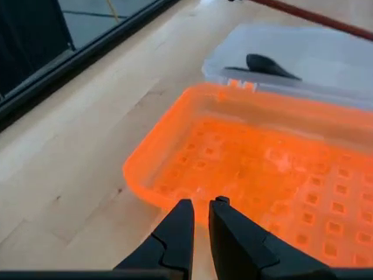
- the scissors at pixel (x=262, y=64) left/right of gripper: right
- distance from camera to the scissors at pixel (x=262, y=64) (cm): 30.9
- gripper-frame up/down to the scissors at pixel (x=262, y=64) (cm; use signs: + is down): -4.6
